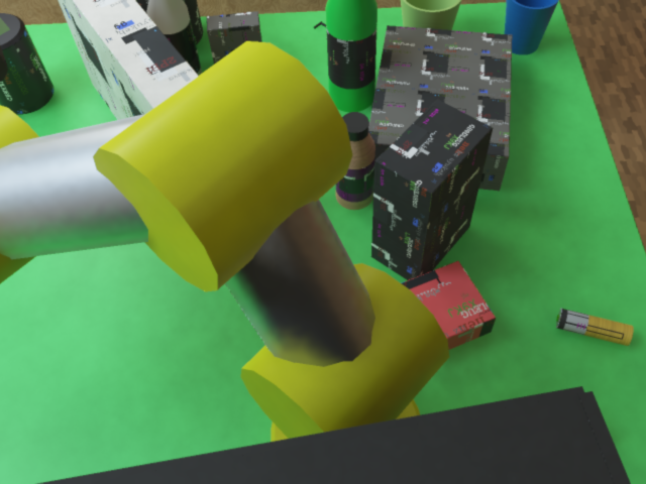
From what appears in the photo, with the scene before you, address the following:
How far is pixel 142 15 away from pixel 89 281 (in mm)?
292

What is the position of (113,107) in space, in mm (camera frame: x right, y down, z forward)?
(-264, -170, 881)

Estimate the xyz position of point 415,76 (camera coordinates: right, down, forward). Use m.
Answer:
(0.112, -0.201, 0.847)

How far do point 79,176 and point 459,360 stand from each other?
43.0 centimetres

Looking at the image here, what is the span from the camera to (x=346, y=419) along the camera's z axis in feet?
1.498

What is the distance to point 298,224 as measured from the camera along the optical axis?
418mm

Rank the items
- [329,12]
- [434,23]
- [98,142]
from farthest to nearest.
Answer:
1. [434,23]
2. [329,12]
3. [98,142]

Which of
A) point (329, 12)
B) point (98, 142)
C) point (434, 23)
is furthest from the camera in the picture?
point (434, 23)

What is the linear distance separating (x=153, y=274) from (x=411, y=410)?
0.322 meters

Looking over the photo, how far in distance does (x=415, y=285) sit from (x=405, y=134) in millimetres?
158

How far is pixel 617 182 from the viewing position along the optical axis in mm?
823

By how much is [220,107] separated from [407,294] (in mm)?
194

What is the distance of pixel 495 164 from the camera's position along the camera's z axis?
78.5 cm

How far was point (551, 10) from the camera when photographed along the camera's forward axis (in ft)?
2.919

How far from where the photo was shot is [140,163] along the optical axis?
362 mm

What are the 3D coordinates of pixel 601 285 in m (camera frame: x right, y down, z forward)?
(0.295, 0.047, 0.745)

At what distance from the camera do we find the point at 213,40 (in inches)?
35.28

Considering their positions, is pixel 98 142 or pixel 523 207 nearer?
pixel 98 142

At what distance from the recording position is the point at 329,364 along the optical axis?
1.519 feet

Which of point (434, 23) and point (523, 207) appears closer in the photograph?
point (523, 207)

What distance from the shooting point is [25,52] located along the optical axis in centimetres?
86.2

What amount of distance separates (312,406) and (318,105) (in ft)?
0.627
